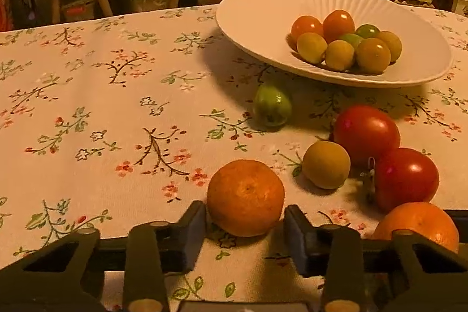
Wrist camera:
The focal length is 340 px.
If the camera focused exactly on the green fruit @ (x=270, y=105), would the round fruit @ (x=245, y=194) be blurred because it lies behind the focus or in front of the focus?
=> in front of the focus
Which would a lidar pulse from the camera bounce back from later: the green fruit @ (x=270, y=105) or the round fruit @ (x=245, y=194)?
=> the green fruit
